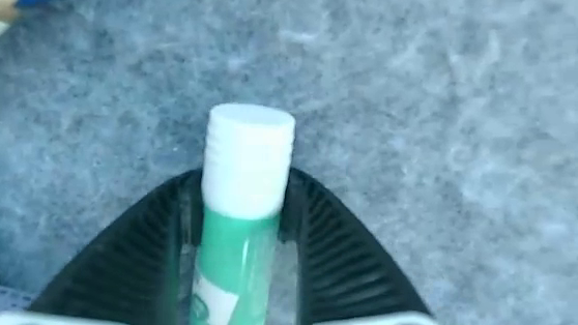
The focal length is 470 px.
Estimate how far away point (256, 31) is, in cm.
11.3
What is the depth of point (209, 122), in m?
0.108
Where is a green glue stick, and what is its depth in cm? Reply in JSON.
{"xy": [250, 137], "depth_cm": 10.1}
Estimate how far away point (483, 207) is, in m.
0.118
